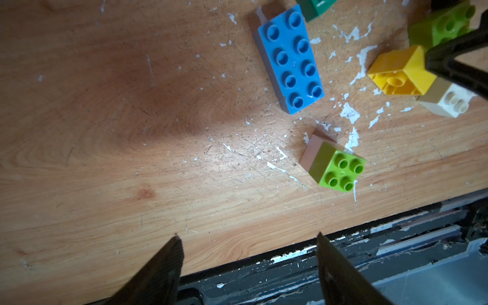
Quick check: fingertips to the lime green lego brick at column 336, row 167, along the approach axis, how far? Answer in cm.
The gripper's remaining advance to be level with the lime green lego brick at column 336, row 167 is 5.7 centimetres.

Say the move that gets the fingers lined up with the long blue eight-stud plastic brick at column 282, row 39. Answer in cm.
The lateral and vertical move bringing the gripper in line with the long blue eight-stud plastic brick at column 282, row 39 is 2.5 centimetres to the right and 9.7 centimetres up.

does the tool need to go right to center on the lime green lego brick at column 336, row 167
Yes.

